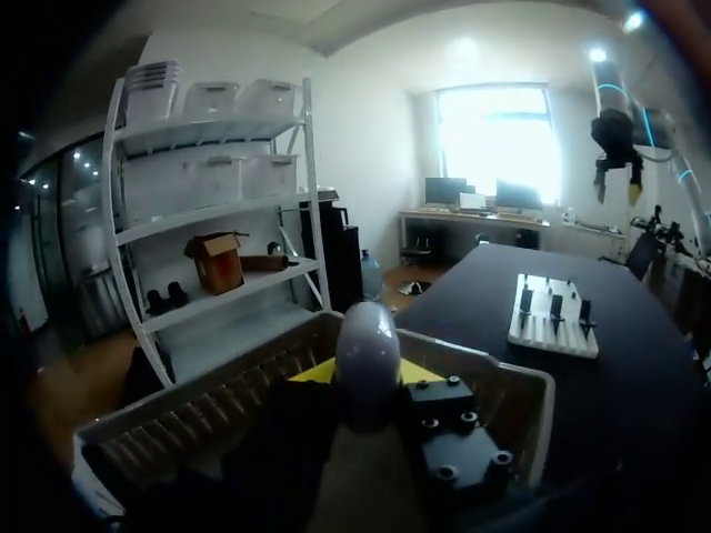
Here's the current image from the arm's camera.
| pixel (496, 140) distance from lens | 2.39 m |
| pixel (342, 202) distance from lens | 2.14 m |
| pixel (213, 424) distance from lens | 0.15 m |
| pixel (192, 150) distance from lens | 1.02 m |
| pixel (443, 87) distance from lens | 2.39 m |
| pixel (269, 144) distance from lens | 1.43 m |
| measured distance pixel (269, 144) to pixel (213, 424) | 1.76 m |
